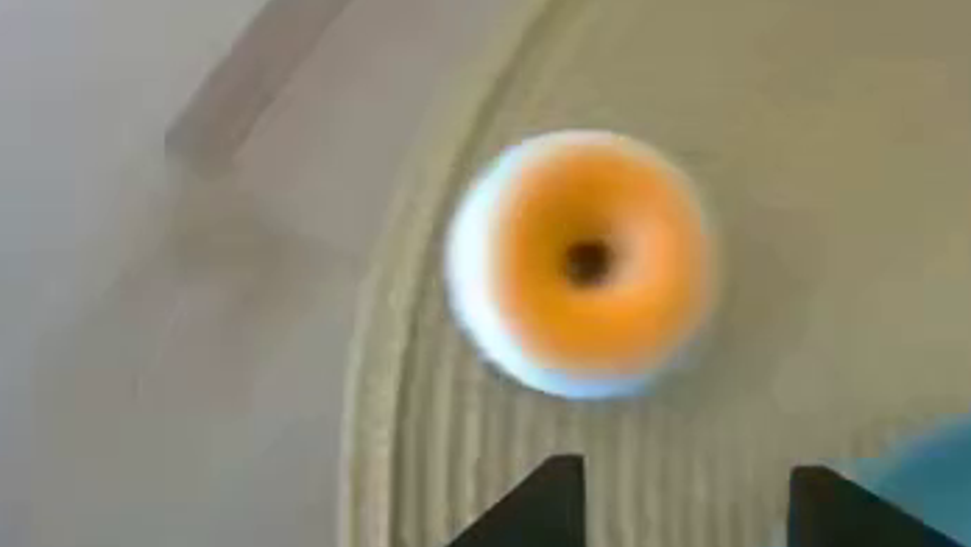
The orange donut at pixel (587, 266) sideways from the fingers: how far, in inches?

Left by 0.6 inches

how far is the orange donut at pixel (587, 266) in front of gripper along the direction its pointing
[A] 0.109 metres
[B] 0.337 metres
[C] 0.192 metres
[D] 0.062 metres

D

